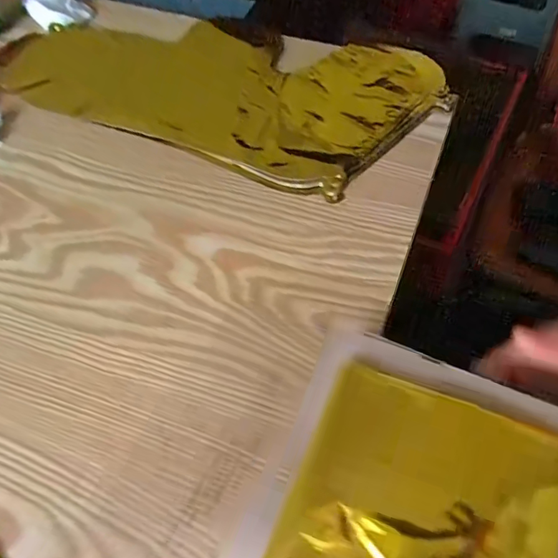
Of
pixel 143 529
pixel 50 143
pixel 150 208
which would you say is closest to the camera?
pixel 143 529

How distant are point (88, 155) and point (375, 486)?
1.254 feet

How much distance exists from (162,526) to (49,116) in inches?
15.69

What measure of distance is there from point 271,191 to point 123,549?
275mm

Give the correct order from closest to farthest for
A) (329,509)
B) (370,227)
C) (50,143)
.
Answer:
(329,509) < (370,227) < (50,143)

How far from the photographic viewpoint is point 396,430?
0.265 meters

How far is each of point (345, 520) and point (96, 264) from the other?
27.3cm

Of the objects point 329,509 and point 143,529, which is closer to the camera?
point 329,509

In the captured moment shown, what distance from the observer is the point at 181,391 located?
0.336 metres

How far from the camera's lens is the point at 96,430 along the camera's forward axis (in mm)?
332

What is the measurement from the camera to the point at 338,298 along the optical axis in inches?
13.98

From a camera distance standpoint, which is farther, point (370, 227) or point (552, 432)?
point (370, 227)

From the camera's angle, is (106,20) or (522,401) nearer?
(522,401)

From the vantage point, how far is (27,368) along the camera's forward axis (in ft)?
1.194

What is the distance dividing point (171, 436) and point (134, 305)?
0.106m

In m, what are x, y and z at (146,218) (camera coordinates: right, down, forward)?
(-0.106, -0.050, 0.425)

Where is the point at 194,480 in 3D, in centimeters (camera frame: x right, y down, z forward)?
(-4.9, 12.3, 30.4)

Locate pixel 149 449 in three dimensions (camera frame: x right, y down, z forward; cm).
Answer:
(-7.9, 10.8, 31.9)

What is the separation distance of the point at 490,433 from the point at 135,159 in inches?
14.65

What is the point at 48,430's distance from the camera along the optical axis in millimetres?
337

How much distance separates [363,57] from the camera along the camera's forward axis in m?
0.480

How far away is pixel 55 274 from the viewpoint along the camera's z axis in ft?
1.328

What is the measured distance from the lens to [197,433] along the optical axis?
319 millimetres
